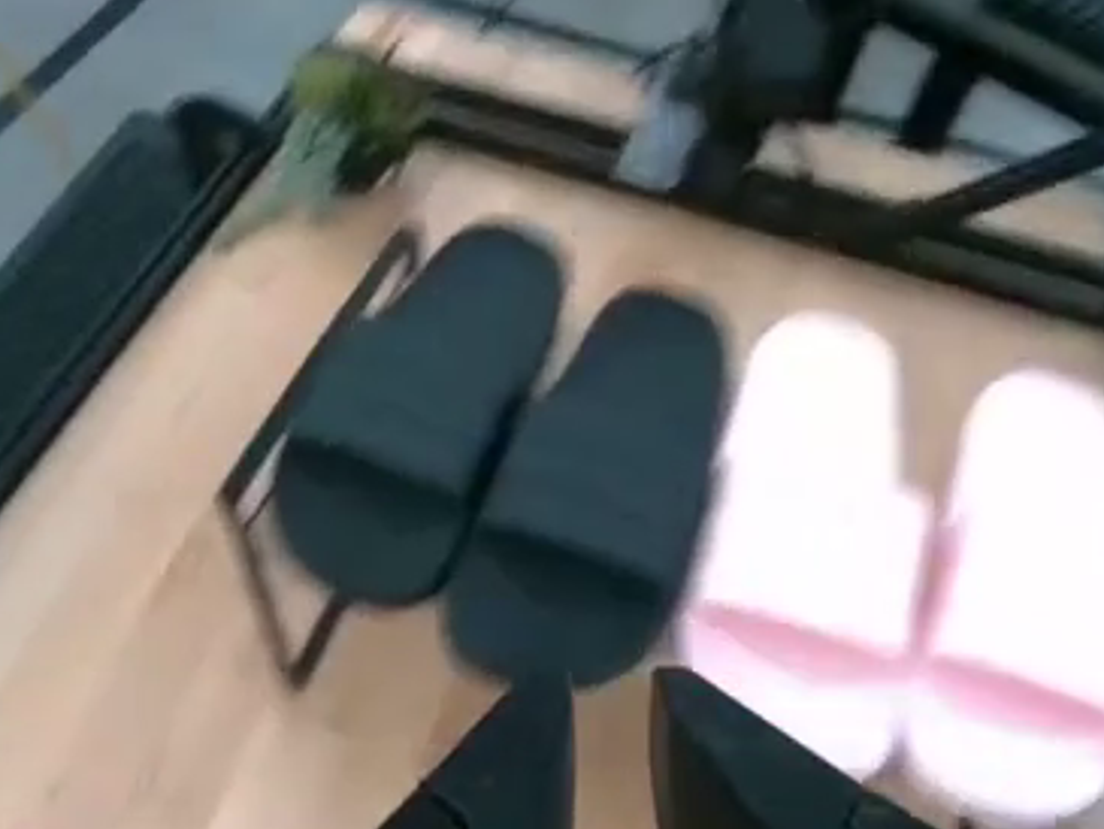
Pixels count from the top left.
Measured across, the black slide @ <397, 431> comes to 3.4 in.
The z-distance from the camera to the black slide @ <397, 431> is 16.4 in.
